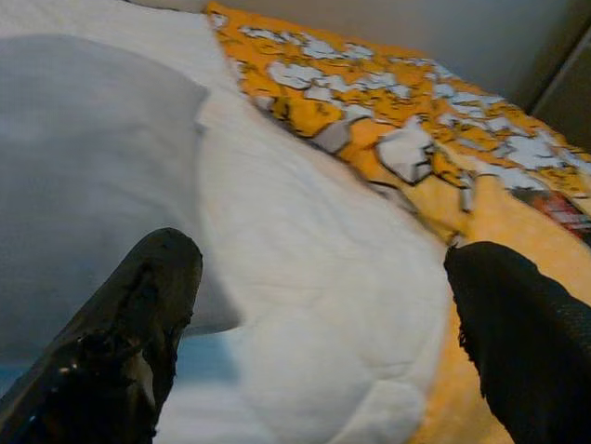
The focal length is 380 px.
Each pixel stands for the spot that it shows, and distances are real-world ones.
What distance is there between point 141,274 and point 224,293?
18.9cm

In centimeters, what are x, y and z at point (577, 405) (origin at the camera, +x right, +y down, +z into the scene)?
(4.5, 2.9, 6.0)

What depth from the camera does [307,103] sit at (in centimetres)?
64.1

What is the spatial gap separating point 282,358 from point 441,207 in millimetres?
312

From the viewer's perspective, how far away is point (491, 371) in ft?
0.265

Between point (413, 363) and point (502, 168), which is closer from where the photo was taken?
point (413, 363)

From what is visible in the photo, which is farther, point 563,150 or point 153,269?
point 563,150

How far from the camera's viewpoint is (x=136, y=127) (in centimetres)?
29.2

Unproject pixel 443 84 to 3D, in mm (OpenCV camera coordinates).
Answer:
(450, -418, 1139)

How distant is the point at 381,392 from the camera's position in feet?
1.190

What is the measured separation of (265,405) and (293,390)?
2.8 cm

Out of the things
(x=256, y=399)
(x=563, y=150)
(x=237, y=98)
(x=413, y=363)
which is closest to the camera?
(x=256, y=399)

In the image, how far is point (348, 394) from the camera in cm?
34.9

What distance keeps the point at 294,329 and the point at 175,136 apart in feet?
0.694

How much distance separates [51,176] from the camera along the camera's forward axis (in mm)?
227

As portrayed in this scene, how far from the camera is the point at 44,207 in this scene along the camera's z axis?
0.710 ft

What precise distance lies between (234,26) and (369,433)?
1044mm

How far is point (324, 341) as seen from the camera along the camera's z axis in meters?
0.367

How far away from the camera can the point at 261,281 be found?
1.287 feet

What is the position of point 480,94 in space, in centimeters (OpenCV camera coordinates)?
(57.1, -39.2, 115.5)

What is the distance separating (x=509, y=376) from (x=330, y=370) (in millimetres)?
297

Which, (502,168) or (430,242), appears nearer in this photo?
(430,242)

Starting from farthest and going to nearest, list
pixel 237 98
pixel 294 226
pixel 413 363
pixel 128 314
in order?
pixel 237 98
pixel 294 226
pixel 413 363
pixel 128 314
